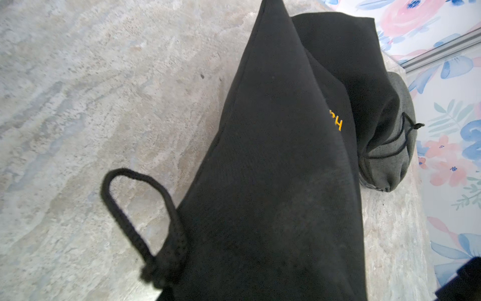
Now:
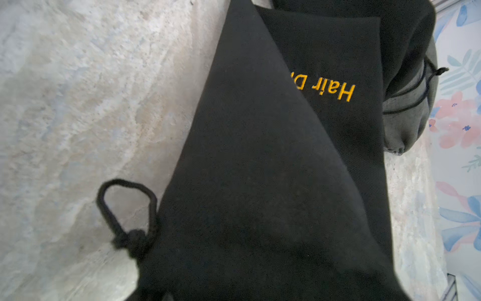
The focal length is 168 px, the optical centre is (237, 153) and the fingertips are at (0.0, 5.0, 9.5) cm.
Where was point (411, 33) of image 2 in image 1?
[381, 109]
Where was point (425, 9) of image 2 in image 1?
[390, 95]
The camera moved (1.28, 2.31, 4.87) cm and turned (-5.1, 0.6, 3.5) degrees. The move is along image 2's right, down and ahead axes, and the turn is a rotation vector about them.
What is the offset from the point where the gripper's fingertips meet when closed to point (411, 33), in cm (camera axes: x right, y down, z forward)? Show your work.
In image 1: (381, 109)
Lens distortion: small
Without the rotation = (381, 109) rotated by (5.1, -0.6, -3.5) degrees = (379, 84)
Shift in y = 84 - 33 = 51 px
Pixels from centre = 84 - 153 = -69 px
Depth = (focal length * move down - pixels from centre * move ahead) / shift = (168 * 2.31 - (-69) * 4.87) / 51 = (388.08 - (-336.03)) / 51 = 724.11 / 51 = 14.2 cm
Right of the camera ~ 14.8 cm
Down from the camera ~ -9.5 cm
From the fingertips = (right, down, depth) - fingertips = (14.8, -9.5, 14.2) - (0.0, 5.0, 9.5) = (14.8, -14.5, 4.7) cm
If I closed now, would that point be between the fingertips? no
